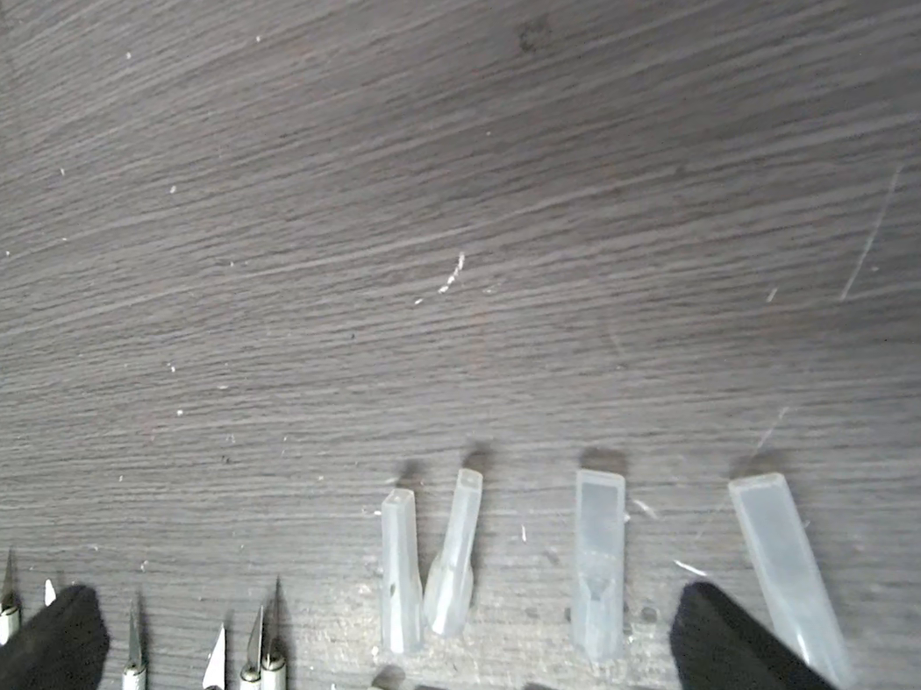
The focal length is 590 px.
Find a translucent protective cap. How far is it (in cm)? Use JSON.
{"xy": [450, 569], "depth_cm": 16.7}
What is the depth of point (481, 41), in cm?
15.7
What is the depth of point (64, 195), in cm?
22.6
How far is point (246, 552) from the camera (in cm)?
20.3
